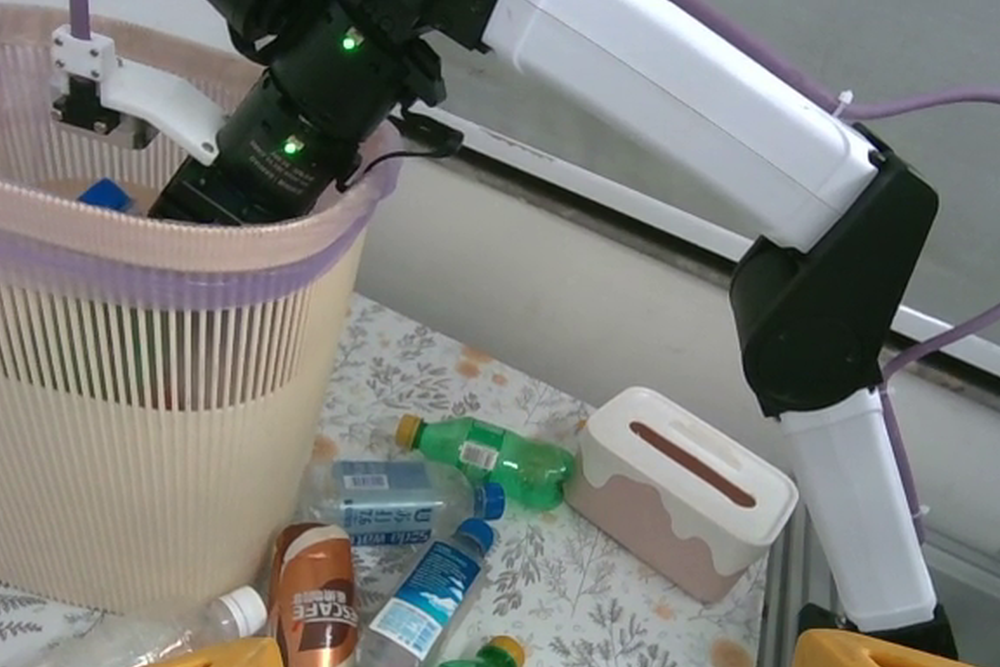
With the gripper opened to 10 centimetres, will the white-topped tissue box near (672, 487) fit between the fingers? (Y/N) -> N
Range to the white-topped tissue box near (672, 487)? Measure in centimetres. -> Around 57.7 centimetres.
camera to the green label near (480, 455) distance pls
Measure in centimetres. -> Roughly 59.4 centimetres.
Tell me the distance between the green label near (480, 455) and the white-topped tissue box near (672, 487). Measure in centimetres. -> That's roughly 16.6 centimetres.
